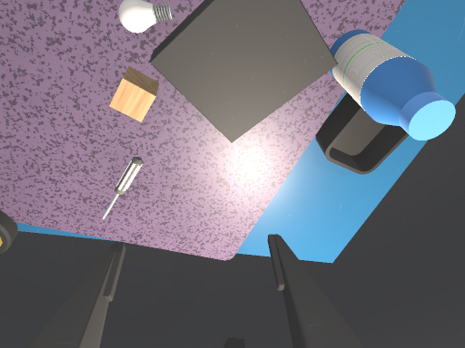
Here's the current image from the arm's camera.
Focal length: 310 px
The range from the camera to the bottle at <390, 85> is 22 cm.
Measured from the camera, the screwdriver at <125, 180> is 36 cm away.
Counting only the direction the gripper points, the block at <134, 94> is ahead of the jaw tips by 18 cm.
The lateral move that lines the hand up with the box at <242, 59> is 4 cm to the right.
